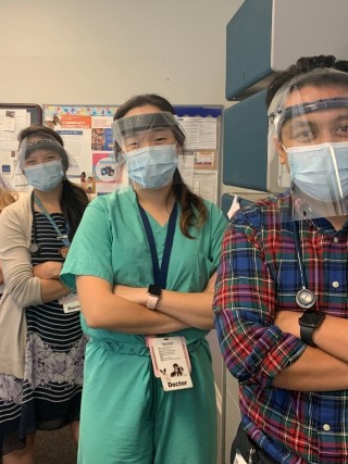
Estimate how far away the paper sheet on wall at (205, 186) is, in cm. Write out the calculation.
Edges: (214, 170), (214, 203)
Real size ≈ 25.3 cm
Size in the image = 203 − 170 = 33 px
Focal length ≈ 500 px
Distance = focal length × real size / size in the image = 500 × 25.3 / 33 = 383.3 cm
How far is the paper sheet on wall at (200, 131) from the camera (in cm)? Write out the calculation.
Edges: (177, 118), (217, 118)
Real size ≈ 30.5 cm
Size in the image = 217 − 177 = 40 px
Distance = focal length × real size / size in the image = 500 × 30.5 / 40 = 381.2 cm
